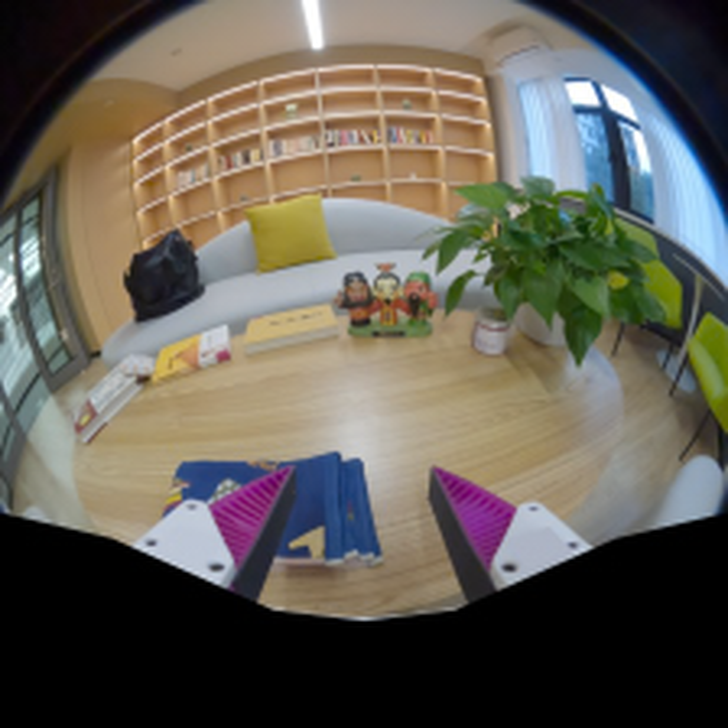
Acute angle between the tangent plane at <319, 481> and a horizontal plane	15°
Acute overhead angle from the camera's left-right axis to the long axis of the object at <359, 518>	80°
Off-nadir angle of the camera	55°
